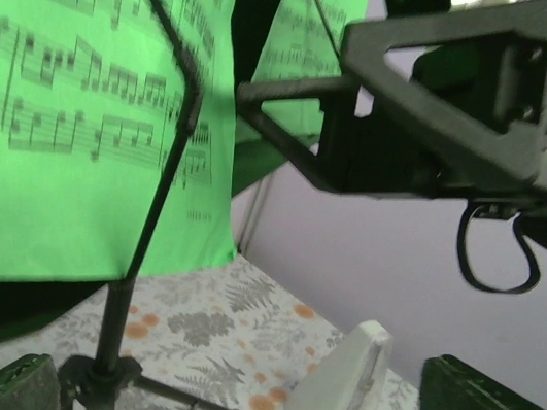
- distance camera to point [41, 35]: 11 cm
- point [252, 161] range from camera: 25 cm
- nearest pick (point [454, 388], point [163, 65]): Point [454, 388]
- closer to camera (point [184, 243] vs point [523, 216]): Point [184, 243]
- point-to-point distance point [120, 299]–point [41, 35]: 26 cm
- point [120, 299] depth: 34 cm
- real distance point [184, 243] to point [523, 216]: 18 cm
